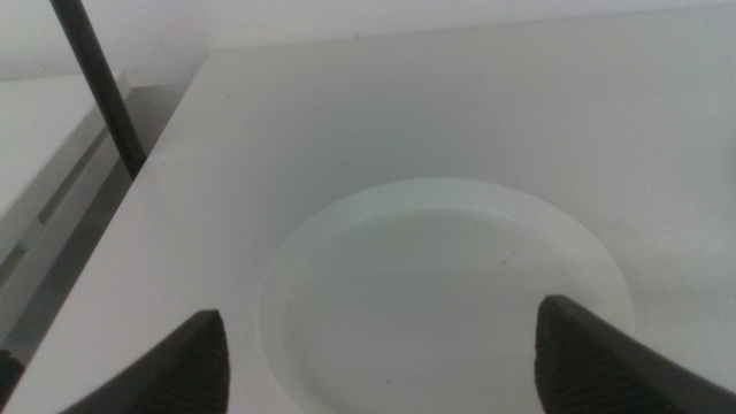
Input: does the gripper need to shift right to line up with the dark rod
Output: No.
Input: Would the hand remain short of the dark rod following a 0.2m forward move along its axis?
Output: Yes.
